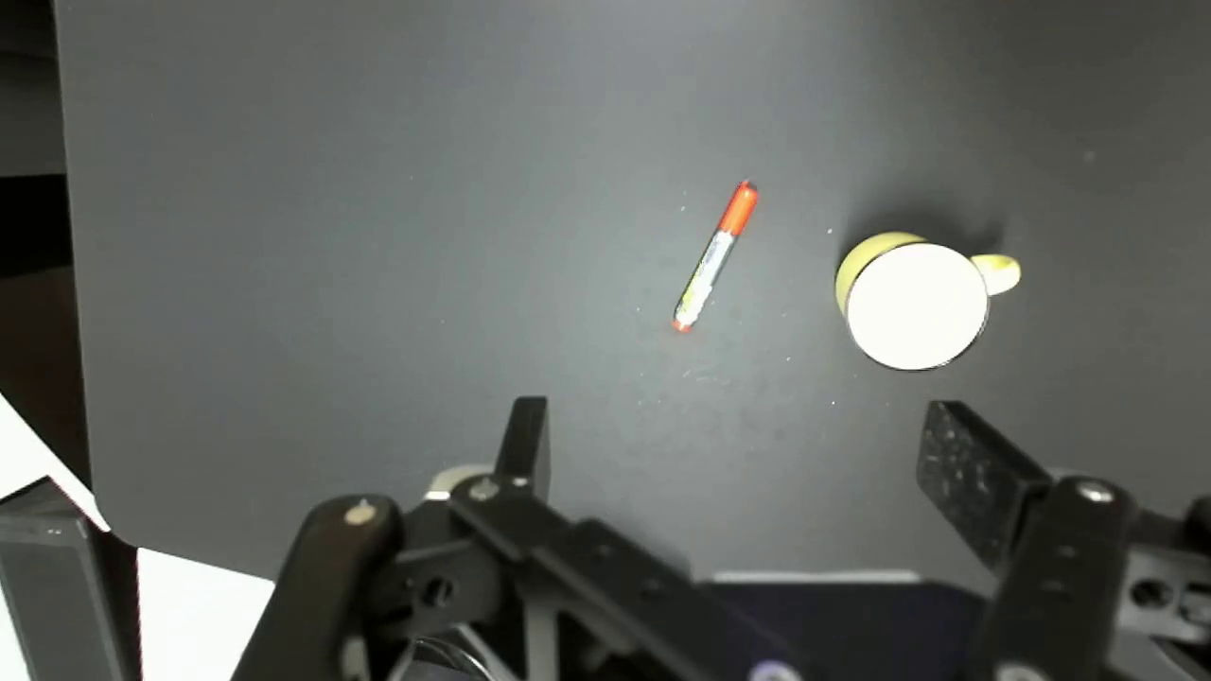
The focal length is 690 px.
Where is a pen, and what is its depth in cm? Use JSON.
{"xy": [717, 256], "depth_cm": 58.0}
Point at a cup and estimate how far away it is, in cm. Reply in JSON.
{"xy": [916, 306], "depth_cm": 48.9}
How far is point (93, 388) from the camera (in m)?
0.727
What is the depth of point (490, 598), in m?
0.117
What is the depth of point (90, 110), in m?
0.635
